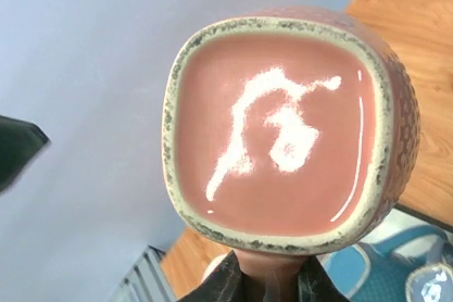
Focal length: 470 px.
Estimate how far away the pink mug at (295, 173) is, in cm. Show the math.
True span ≈ 5.4 cm
Endpoints: (167, 84), (373, 227)
Apparent span = √((373 − 167)² + (227 − 84)²) = 251 px
Distance = focal length × true span / apparent span = 470 × 5.4 / 251 = 10.1 cm
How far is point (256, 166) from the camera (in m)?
0.100
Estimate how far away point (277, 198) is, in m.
0.101
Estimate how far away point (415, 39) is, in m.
0.617
